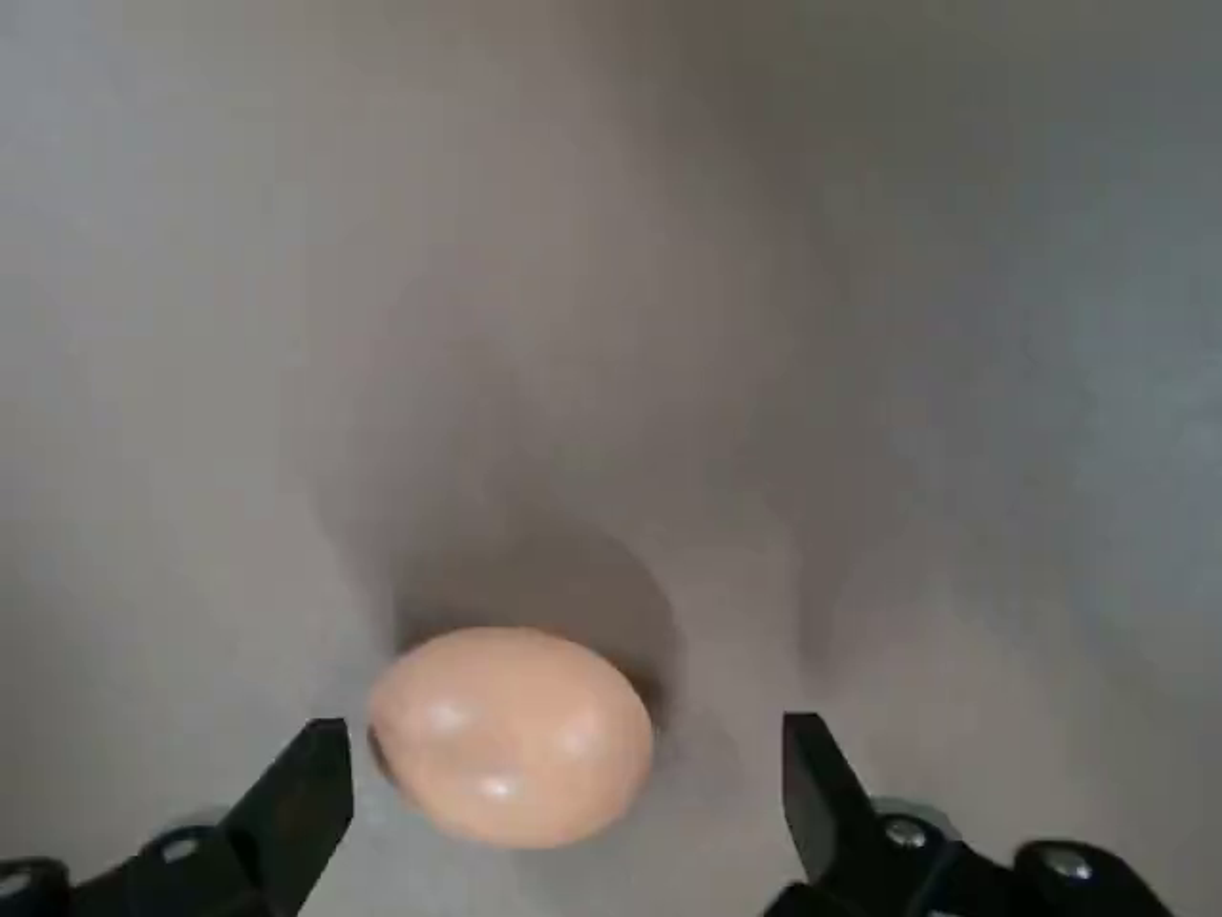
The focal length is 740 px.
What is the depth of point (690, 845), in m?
0.172
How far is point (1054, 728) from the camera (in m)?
0.170
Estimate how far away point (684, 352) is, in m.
0.174
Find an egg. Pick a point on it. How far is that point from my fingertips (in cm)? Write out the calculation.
Where the fingertips would meet: at (572, 721), depth: about 15.6 cm
Egg: at (510, 730), depth: about 14.1 cm
Ahead = object depth - fingertip depth = 14.1 - 15.6 = -1.5 cm
Right of the fingertips: about -1.1 cm
Down from the fingertips: about -0.3 cm
Distance = sqrt(ahead^2 + right^2 + down^2) = sqrt((-1.5)^2 + (-1.1)^2 + (-0.3)^2) = 1.9 cm
